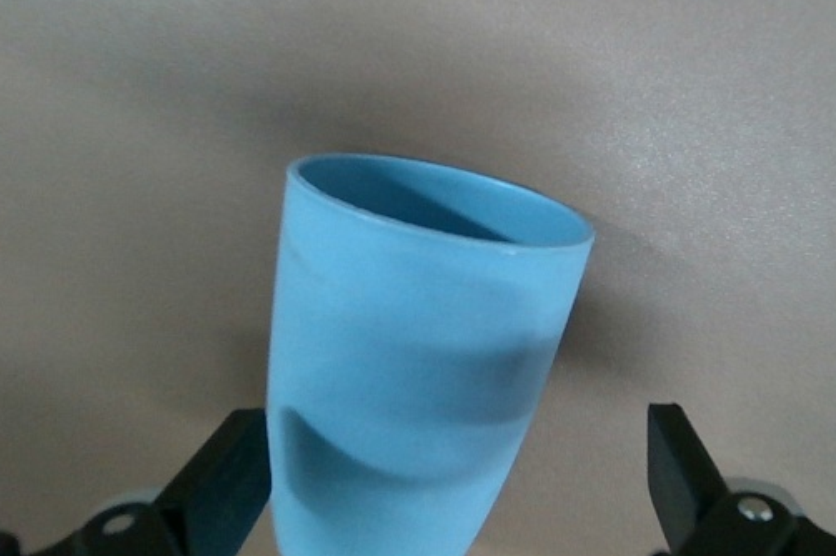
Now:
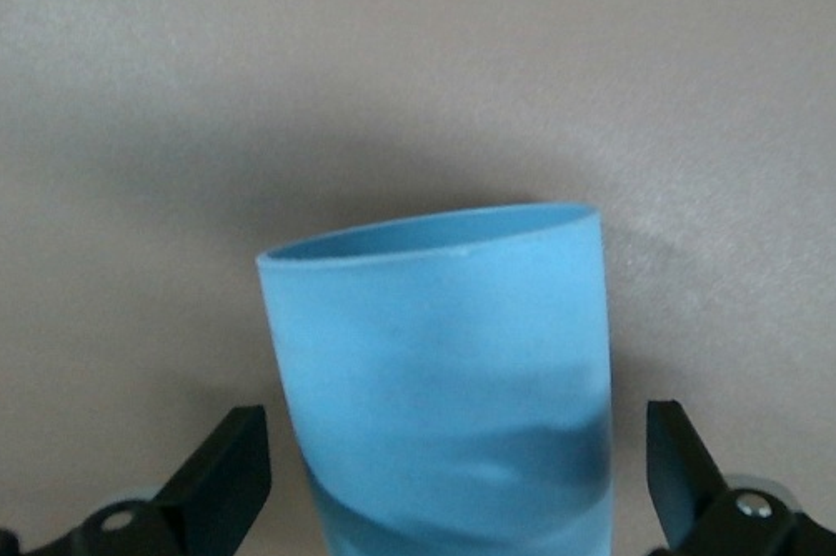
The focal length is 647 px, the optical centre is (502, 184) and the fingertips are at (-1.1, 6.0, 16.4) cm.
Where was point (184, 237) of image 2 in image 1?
[205, 149]
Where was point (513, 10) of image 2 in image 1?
out of view
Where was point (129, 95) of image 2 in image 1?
[154, 10]
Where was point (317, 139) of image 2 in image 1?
[333, 64]
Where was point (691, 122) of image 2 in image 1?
[689, 75]
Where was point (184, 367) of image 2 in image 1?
[195, 283]
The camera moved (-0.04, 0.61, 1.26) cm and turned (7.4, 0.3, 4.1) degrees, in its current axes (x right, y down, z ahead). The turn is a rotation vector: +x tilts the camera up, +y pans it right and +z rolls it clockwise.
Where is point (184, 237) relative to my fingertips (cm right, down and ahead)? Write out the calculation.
Same point in image 1: (205, 149)
Lens distortion: small, but there's too little parallax to triangulate reliably
Depth ≈ 19.0 cm
Right of the camera = (x - centre x) * depth / focal length = (184 - 502) * 19.0 / 647 = -9.3 cm
Down from the camera = (y - centre y) * depth / focal length = (237 - 184) * 19.0 / 647 = 1.6 cm
From the fingertips = (right, down, depth) - fingertips = (-9.3, 1.6, 19.0) - (-1.1, 6.0, 16.4) = (-8.2, -4.4, 2.6) cm
Between the fingers? no
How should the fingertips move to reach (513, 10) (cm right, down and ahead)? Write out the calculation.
Same point in image 1: out of view, so can't triangulate
Depth ≈ 18.8 cm
Right of the camera = (x - centre x) * depth / focal length = (513 - 502) * 18.8 / 647 = 0.3 cm
Down from the camera = (y - centre y) * depth / focal length = (10 - 184) * 18.8 / 647 = -5.1 cm
From the fingertips = (right, down, depth) - fingertips = (0.3, -5.1, 18.8) - (-1.1, 6.0, 16.4) = (1.4, -11.1, 2.4) cm
Between the fingers? no
